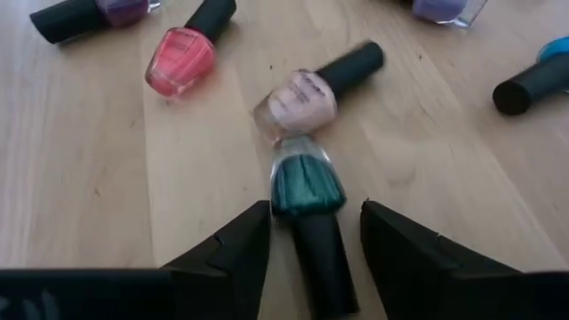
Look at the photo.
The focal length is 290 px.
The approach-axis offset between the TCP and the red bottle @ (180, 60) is 10 mm.
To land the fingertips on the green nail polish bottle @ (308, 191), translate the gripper 5 mm to the left, 20 mm up and 24 mm back.
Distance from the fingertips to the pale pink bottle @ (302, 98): 43 mm.
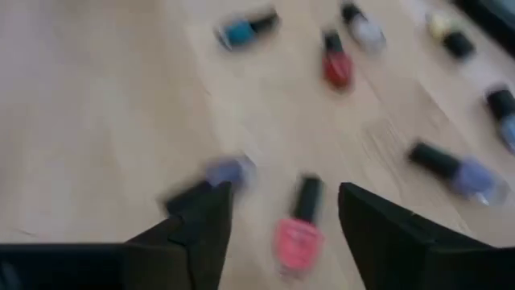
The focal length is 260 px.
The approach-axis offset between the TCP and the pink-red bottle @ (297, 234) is 28 mm.
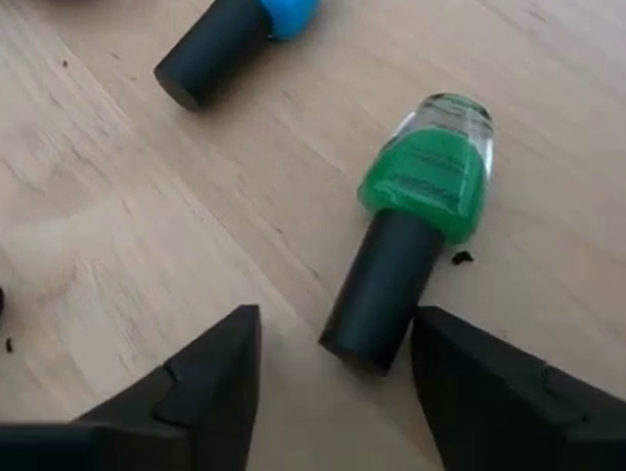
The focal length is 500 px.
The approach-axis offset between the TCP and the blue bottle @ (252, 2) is 34 mm.
